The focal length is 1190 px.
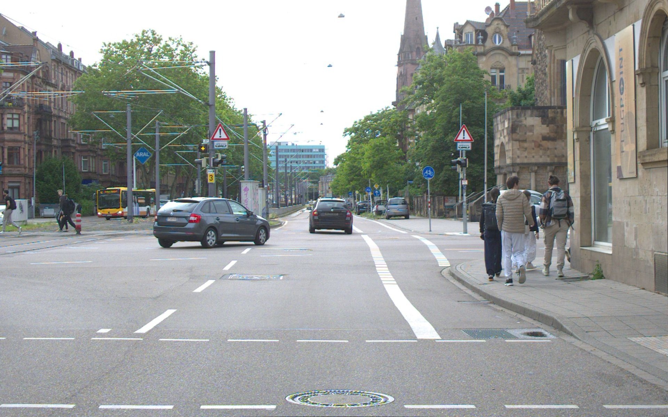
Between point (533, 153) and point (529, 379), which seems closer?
point (529, 379)

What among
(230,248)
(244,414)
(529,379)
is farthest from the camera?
(230,248)

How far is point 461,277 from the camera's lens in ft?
76.3

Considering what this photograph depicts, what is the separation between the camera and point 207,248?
32274 millimetres

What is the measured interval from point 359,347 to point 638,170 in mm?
7323

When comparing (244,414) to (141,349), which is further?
(141,349)

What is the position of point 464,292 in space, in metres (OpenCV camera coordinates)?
(2.24, 1.47, 20.04)

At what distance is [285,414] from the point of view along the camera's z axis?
315 inches

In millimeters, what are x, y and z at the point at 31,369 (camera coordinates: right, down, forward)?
(-2538, 1392, 10063)

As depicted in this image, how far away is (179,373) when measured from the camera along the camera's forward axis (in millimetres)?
10010

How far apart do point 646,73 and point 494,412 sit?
9.84m

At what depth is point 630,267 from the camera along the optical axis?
18214 mm

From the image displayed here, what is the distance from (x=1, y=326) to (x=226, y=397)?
5544 millimetres

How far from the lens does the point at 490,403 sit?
8519mm

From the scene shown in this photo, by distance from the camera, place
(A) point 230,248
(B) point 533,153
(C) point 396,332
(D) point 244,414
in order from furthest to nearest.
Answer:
(B) point 533,153
(A) point 230,248
(C) point 396,332
(D) point 244,414

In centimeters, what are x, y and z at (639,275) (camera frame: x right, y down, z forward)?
(456, 105, 1766)

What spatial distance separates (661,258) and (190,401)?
32.0ft

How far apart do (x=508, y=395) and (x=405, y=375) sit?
120cm

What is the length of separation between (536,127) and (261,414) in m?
65.3

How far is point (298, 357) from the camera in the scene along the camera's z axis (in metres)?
11.1

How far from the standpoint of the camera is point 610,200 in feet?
68.7

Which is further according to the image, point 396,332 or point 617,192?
point 617,192

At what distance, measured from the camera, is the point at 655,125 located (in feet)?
54.7
